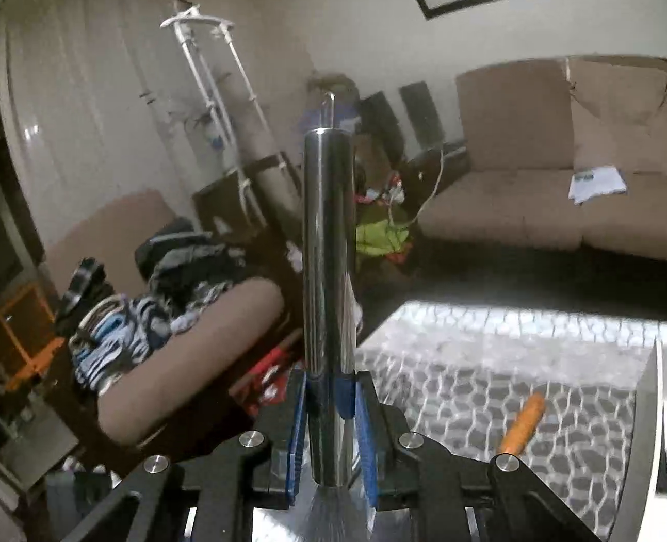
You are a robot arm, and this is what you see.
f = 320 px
(1) Which is farther away in this picture, the spot at column 374, row 291 or the spot at column 568, row 389?
Solution: the spot at column 374, row 291
(2) Estimate the distance from the camera to the spot at column 150, row 145. No need to be exact.
Solution: ~1264 millimeters
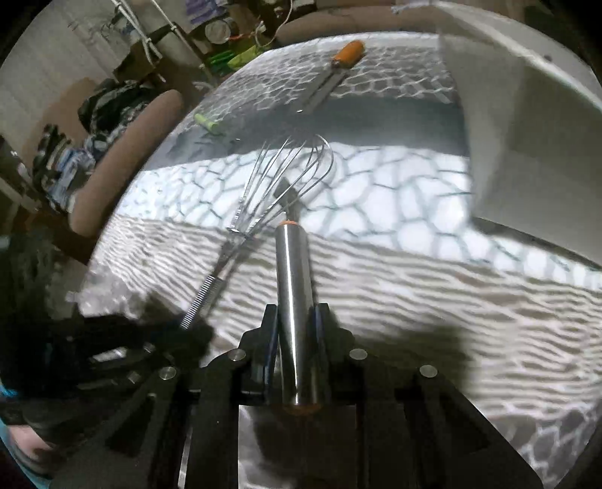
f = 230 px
(3) Which is farther away in this picture, the spot at column 212, row 422 or the spot at column 219, row 146?
Solution: the spot at column 219, row 146
(4) Estimate the distance from the camera to the spot at column 224, row 151. No need to be exact.
Solution: ~259 millimeters
